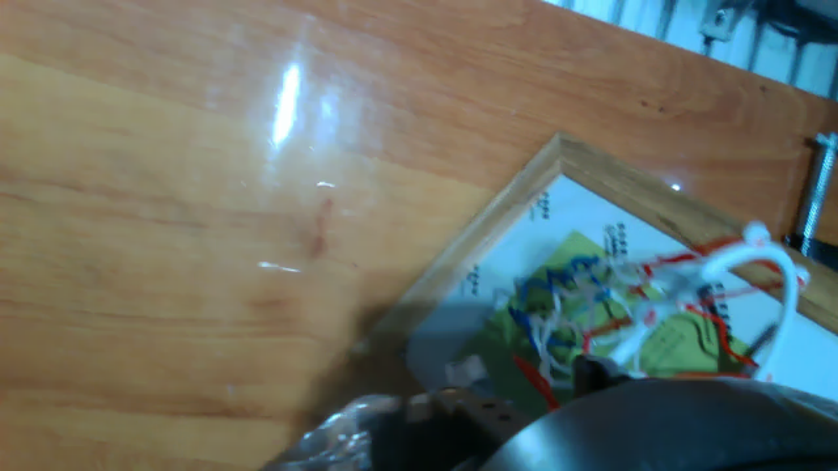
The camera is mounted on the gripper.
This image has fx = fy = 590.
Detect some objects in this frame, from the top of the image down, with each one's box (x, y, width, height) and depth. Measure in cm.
1. wooden framed board: [359, 133, 479, 223]; 41.2 cm
2. white plastic hook: [701, 222, 108, 157]; 24.1 cm

